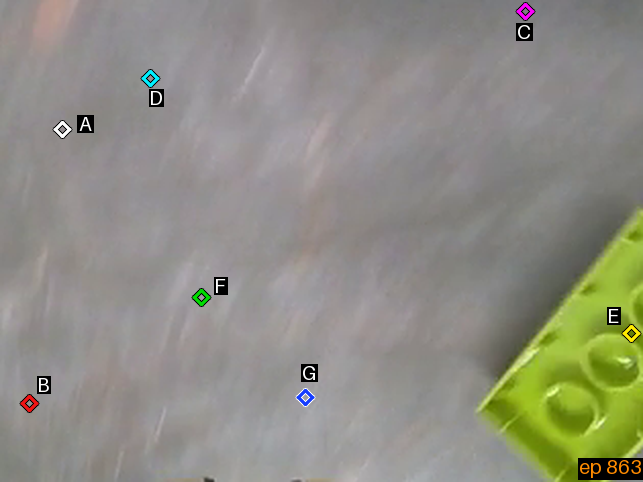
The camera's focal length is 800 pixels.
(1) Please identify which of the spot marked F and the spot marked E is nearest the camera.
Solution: spot marked E
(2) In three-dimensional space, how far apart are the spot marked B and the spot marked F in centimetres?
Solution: 6.5
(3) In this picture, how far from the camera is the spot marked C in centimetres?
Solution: 20.4
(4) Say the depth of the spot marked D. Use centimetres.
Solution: 22.1
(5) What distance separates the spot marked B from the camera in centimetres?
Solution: 23.7
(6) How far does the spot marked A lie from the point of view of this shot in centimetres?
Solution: 22.7
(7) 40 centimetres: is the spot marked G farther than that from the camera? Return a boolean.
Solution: false
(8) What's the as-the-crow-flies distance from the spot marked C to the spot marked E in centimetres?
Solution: 8.3
